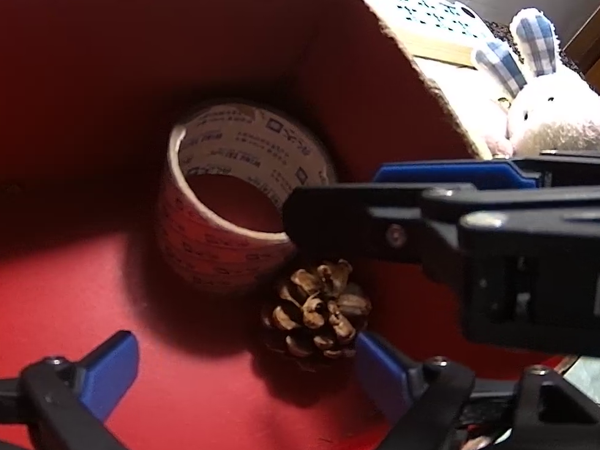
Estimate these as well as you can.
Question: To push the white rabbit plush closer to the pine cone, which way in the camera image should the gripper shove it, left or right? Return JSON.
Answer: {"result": "left"}

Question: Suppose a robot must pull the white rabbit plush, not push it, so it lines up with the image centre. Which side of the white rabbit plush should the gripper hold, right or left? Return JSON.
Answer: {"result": "left"}

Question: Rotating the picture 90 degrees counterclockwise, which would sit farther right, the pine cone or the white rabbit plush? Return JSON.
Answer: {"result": "the pine cone"}

